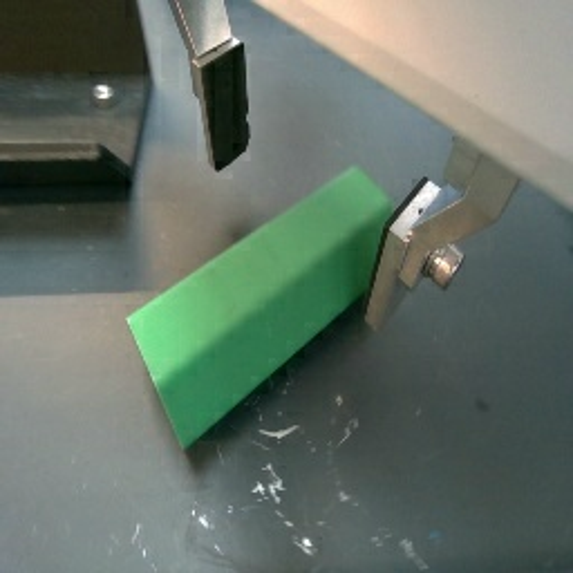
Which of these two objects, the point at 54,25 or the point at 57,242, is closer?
the point at 57,242

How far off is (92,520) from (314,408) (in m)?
0.082

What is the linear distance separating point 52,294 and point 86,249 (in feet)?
0.071

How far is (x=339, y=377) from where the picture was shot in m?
0.143

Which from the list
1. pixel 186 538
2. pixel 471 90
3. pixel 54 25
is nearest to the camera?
pixel 471 90

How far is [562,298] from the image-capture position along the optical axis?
167 mm

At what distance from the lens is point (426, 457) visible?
0.425 ft

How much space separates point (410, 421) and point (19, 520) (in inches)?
5.50

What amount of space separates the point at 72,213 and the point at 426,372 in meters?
0.178

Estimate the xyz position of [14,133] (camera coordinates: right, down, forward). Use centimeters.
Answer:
(-14.7, -6.4, 19.2)

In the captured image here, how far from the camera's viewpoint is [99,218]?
0.176 metres

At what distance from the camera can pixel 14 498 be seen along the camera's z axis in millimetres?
117

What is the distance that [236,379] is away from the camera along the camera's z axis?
0.389ft

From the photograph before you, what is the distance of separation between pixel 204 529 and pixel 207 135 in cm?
11.8

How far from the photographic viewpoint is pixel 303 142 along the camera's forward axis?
21.3 cm

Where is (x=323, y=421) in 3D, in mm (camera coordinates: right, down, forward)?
(17, 39, 134)

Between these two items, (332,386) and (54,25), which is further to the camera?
(54,25)

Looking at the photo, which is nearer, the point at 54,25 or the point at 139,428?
the point at 139,428

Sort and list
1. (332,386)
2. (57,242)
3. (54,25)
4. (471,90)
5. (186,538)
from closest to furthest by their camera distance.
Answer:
(471,90)
(186,538)
(332,386)
(57,242)
(54,25)

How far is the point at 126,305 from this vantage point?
15.3 centimetres

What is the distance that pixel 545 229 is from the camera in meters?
0.188

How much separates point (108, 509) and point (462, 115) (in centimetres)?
13.3

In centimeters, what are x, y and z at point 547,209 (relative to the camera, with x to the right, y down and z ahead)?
(15.1, -3.3, 19.5)
